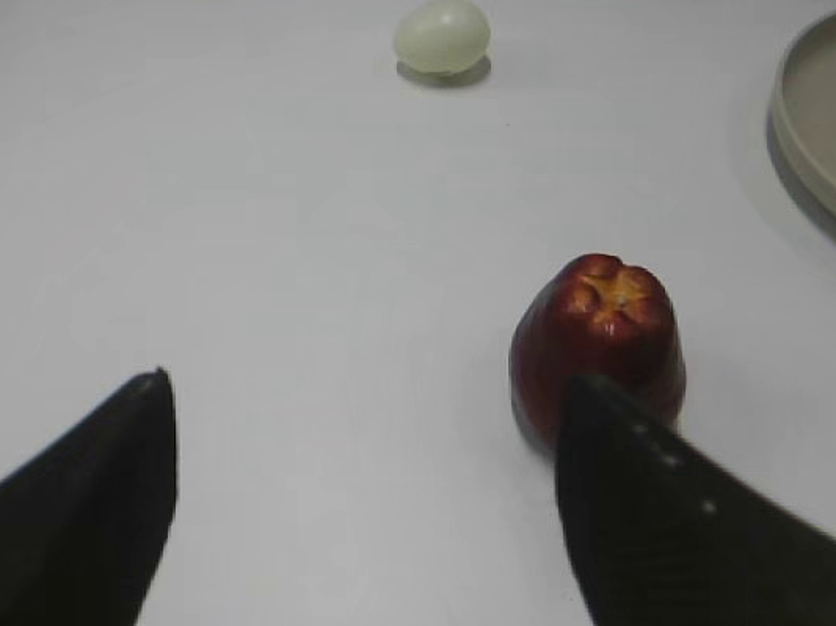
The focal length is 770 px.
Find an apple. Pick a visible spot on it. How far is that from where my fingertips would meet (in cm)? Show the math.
Where the fingertips would meet: pixel (361, 427), depth ≈ 12.0 cm
Apple: pixel (598, 345), depth ≈ 28.3 cm
Forward = object depth − fingertip depth = 28.3 − 12.0 = 16.3 cm
Right of the fingertips ≈ 9.0 cm
Down from the fingertips ≈ 1.3 cm
Distance = √(forward² + right² + down²) = √(16.3² + 9.0² + 1.3²) = 18.7 cm
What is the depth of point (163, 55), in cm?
53.9
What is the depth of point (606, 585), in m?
0.101
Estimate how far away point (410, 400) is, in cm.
35.6
